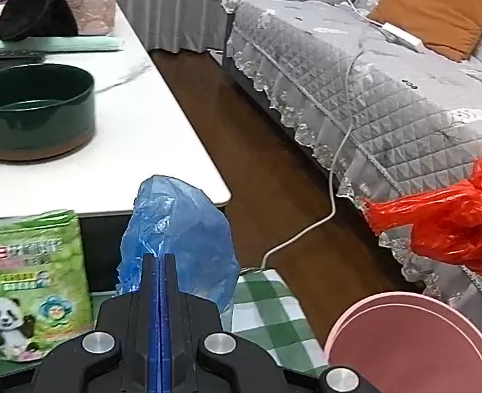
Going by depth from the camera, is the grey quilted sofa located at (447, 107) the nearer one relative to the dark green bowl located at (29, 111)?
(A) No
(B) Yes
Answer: A
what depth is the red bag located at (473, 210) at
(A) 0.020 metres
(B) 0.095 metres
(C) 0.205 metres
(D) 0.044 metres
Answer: C
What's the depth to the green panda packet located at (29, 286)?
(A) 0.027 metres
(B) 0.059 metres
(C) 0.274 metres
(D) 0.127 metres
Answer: C
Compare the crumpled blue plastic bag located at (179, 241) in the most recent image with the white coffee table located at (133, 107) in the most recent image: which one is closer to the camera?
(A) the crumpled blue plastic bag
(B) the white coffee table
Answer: A
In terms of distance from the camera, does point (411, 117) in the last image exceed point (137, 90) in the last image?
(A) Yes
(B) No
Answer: A
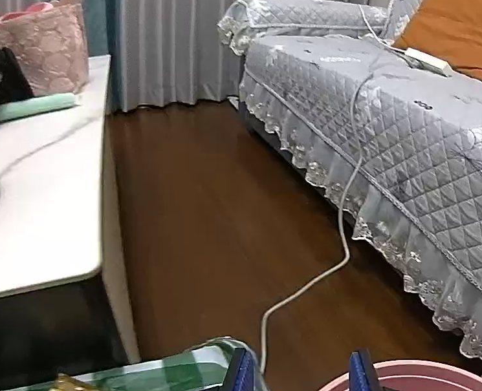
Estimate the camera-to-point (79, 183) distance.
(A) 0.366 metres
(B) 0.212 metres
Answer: A
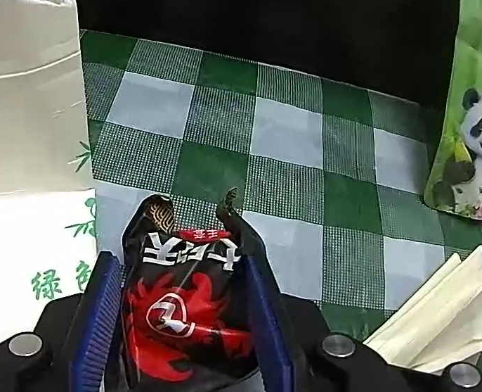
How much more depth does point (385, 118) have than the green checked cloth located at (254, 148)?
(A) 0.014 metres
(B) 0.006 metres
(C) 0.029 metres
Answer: C
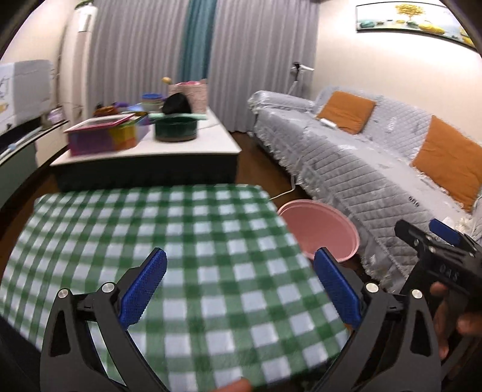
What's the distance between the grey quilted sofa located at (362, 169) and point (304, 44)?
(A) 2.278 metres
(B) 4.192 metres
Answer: A
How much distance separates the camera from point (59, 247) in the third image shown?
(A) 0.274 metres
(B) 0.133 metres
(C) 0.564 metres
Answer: B
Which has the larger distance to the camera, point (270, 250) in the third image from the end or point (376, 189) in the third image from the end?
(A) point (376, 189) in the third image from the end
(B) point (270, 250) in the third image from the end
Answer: B
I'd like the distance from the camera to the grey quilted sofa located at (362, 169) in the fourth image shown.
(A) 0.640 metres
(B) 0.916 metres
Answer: A
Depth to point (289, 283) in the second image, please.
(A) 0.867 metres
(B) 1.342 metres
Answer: A
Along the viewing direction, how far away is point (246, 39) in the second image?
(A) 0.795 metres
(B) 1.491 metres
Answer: B
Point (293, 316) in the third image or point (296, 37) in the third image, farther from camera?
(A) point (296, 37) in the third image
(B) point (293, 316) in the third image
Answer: A
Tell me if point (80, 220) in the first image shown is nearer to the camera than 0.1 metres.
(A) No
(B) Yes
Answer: A
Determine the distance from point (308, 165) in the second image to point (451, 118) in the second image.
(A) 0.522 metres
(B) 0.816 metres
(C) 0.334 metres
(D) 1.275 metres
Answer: A
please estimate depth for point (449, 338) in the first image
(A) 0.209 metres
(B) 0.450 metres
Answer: B
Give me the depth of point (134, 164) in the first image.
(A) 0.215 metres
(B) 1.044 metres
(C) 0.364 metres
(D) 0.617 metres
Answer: C
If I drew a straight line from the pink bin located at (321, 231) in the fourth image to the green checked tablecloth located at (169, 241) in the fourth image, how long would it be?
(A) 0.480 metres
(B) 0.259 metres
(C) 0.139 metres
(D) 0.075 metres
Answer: A
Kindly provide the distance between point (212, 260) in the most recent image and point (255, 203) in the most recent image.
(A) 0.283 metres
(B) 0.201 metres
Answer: B
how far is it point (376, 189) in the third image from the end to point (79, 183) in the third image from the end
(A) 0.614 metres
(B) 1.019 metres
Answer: A
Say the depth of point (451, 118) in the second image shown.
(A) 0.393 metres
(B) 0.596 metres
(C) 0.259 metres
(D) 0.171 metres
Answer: B
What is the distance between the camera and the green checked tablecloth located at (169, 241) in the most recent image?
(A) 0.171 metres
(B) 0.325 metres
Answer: B
